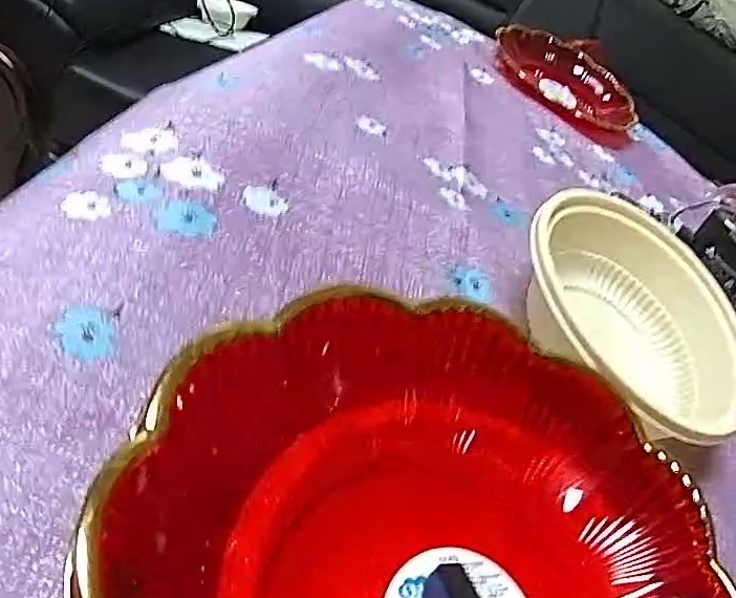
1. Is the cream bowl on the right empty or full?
Empty
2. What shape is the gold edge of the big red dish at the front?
Wavy, scalloped like petals
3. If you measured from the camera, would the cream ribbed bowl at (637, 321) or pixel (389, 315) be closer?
pixel (389, 315)
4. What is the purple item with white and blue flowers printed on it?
A tablecloth
